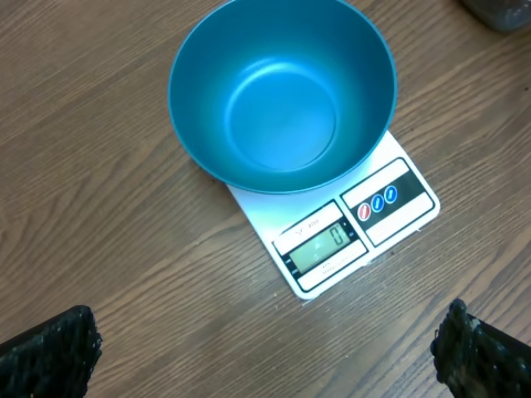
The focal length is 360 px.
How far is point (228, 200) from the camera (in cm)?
35.0
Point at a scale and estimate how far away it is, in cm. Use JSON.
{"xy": [328, 227], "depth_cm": 31.7}
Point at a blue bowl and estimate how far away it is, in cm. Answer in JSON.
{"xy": [283, 82], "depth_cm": 33.4}
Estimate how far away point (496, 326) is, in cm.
30.5
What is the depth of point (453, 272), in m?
0.318
